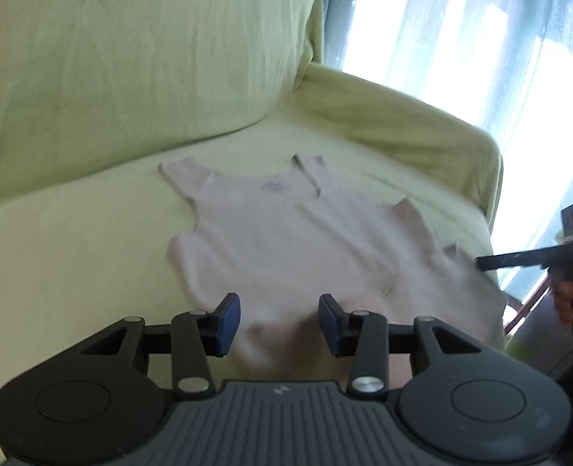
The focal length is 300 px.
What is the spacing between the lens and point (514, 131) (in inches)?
26.21

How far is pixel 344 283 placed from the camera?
262 mm

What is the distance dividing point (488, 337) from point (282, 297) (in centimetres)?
22.6

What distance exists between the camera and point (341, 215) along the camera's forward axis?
14.99 inches

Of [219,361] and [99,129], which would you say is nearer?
[219,361]

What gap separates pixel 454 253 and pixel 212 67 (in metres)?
0.450

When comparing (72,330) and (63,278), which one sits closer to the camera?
(72,330)

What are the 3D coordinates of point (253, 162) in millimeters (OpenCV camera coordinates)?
(-51, -108, 452)

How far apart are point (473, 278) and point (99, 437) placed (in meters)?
0.414

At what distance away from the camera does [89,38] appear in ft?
0.663

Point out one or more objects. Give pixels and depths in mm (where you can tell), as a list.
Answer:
- armrest [399, 125]: 692 mm
- yellow-green sofa seat [68, 233]: 224 mm
- bright curtained window [467, 45]
- sofa backrest [128, 61]: 268 mm

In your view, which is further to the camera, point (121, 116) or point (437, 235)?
point (437, 235)

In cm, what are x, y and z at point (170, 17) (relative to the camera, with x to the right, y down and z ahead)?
(-14.3, -27.0, 28.5)

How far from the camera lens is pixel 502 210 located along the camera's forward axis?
0.796 metres

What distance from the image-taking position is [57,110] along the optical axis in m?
0.216

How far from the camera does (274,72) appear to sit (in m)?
0.600

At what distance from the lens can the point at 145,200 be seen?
296mm

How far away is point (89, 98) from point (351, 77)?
2.142 ft
